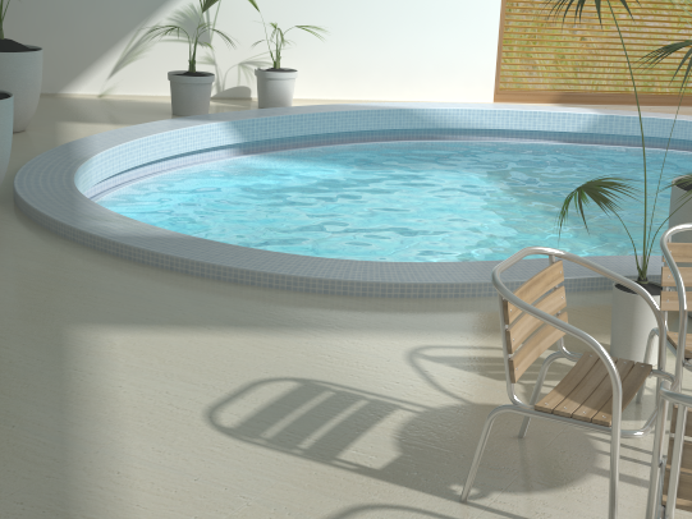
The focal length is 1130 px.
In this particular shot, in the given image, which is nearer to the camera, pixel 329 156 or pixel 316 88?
pixel 329 156

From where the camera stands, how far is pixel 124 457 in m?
3.85

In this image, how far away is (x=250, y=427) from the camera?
409 cm

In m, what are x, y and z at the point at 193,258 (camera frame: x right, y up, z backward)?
(-0.75, 0.01, -5.75)

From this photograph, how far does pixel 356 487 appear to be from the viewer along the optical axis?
12.1ft

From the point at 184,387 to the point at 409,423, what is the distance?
2.88 feet

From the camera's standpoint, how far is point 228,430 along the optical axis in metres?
4.06

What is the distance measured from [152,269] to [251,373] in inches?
57.3

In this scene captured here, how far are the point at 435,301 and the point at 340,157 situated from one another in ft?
15.6

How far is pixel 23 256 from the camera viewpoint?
19.5ft

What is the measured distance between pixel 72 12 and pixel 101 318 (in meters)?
6.40

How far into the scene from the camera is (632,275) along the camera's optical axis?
5820 mm

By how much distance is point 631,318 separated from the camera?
4.71 metres

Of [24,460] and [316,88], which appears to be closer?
[24,460]

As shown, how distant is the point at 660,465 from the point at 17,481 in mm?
1952

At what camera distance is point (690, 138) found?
11299 millimetres

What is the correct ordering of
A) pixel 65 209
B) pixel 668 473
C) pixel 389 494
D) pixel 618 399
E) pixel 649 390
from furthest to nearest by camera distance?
pixel 65 209 → pixel 649 390 → pixel 389 494 → pixel 618 399 → pixel 668 473

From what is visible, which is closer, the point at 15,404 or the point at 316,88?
the point at 15,404

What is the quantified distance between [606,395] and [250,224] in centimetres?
451

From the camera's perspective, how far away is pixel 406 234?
7690 mm

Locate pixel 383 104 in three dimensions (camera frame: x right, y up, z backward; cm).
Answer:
(36, 153, -1110)

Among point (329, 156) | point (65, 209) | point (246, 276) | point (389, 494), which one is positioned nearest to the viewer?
point (389, 494)

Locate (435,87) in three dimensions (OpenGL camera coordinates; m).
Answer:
(0.94, 1.81, -11.83)
